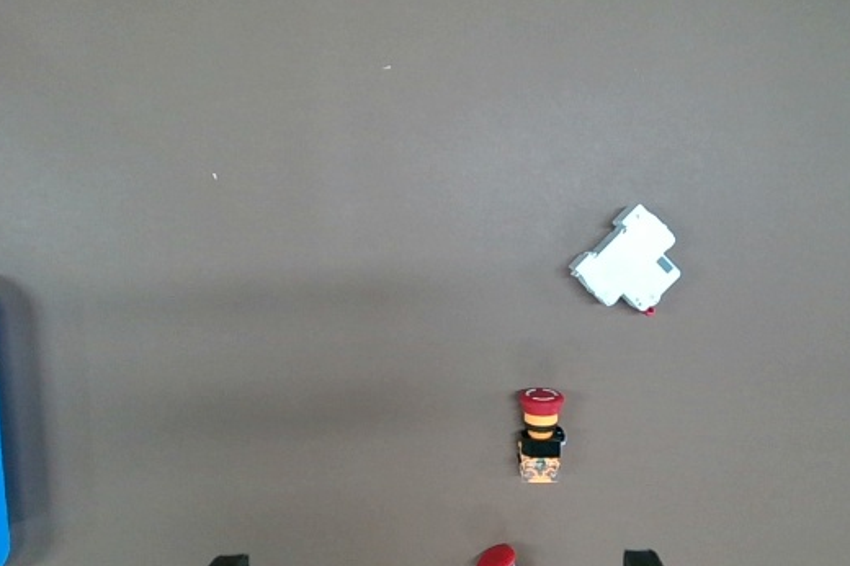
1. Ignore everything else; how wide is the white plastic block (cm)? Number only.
7.8
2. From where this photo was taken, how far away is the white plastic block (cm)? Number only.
51.3
